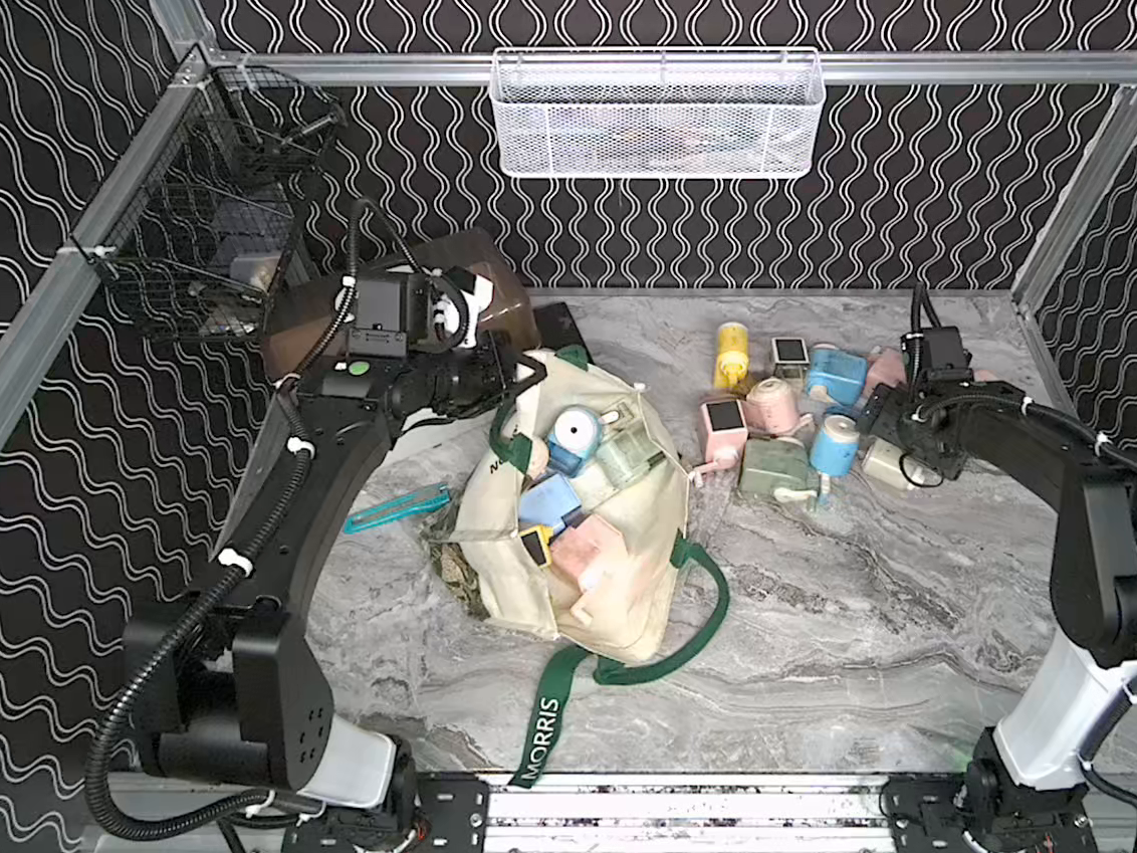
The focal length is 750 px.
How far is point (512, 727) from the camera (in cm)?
82.1
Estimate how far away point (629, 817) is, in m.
0.77
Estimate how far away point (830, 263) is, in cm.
122.6
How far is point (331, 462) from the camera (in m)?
0.52
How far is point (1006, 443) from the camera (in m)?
0.65
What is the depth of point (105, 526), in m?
0.78
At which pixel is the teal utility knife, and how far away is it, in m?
(439, 495), 0.981 m
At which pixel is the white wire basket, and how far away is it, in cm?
(765, 122), 88.3 cm
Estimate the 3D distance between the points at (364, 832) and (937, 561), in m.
0.71
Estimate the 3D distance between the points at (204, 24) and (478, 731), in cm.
89.3
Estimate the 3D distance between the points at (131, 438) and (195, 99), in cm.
40.3
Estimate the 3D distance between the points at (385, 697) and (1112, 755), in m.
0.79
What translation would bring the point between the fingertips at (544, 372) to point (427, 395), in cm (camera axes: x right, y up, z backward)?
-9.2, -2.1, 13.3
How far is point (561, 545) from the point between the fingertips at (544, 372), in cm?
22.4
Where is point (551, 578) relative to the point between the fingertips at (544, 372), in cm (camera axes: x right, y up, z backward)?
-0.1, -24.6, -8.0
